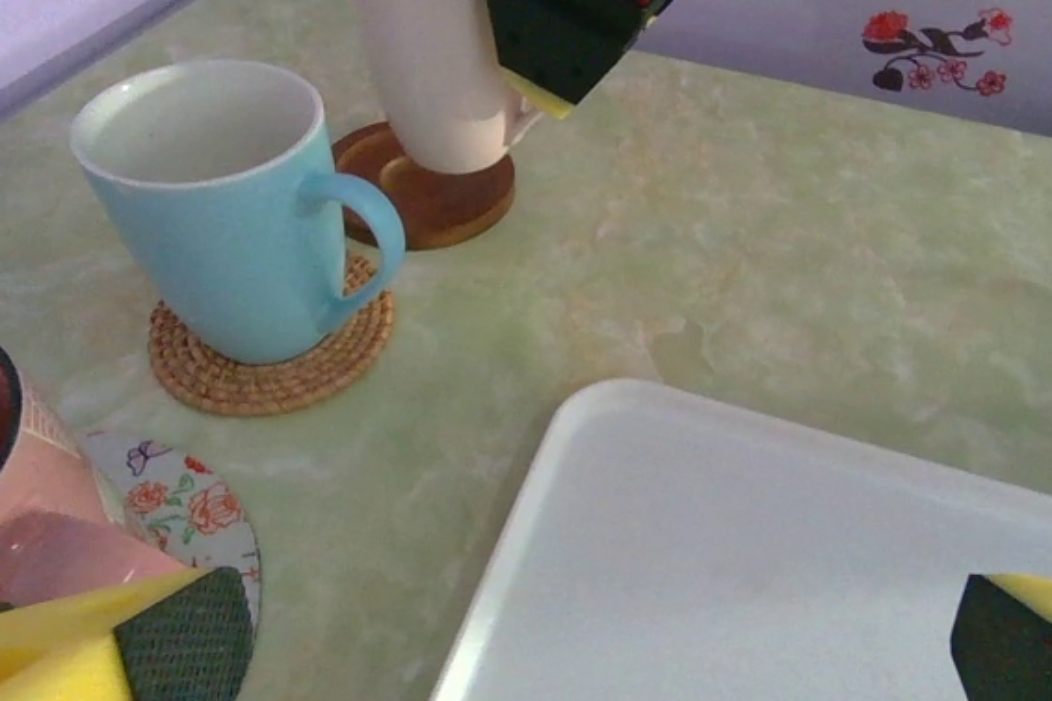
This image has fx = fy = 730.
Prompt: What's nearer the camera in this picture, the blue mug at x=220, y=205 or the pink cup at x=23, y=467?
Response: The pink cup sits closer.

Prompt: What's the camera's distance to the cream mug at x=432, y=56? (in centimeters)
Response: The cream mug at x=432, y=56 sits about 30.0 cm away.

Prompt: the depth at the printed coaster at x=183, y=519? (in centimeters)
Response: About 27.1 cm.

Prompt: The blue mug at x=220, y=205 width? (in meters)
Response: My estimate is 0.083 m.

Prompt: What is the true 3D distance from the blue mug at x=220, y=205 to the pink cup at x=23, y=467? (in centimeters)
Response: The distance is about 10.9 cm.

